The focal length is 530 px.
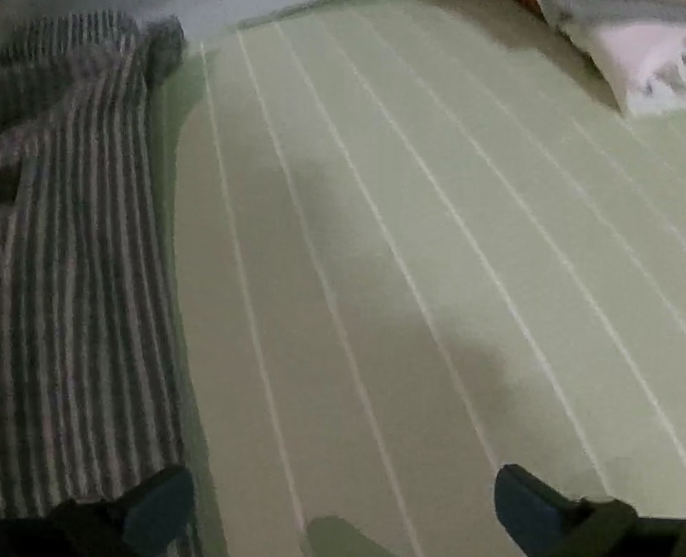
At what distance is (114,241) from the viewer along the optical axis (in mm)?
258

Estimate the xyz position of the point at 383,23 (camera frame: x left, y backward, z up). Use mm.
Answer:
(-36, -444, 236)

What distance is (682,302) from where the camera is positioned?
0.206m

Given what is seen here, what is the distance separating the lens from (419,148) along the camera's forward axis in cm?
30.3

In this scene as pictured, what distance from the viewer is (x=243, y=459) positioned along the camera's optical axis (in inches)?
7.21

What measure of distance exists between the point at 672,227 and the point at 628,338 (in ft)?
0.280

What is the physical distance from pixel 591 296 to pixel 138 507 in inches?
7.80

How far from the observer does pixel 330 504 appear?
0.169 m

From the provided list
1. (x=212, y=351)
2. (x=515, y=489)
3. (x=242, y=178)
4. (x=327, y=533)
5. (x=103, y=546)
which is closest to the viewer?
(x=103, y=546)

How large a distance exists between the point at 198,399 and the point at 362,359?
0.223ft

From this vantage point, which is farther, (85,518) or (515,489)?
(515,489)

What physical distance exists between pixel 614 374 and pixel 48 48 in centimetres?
52.1

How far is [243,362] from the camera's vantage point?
0.212 metres

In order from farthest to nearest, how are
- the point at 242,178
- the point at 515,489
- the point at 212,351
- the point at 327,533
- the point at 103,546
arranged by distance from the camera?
1. the point at 242,178
2. the point at 212,351
3. the point at 327,533
4. the point at 515,489
5. the point at 103,546

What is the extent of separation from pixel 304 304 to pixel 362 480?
0.085 meters

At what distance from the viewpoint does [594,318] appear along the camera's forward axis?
207mm

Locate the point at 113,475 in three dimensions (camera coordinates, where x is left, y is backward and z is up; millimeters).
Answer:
(89, -178, -73)

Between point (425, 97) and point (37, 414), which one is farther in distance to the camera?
point (425, 97)

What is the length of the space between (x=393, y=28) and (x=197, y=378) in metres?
0.364

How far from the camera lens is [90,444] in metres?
0.187

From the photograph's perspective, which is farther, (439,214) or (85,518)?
(439,214)

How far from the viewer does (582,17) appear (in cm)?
30.6

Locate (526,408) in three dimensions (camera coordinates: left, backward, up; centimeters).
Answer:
(-6.9, -18.4, -4.7)
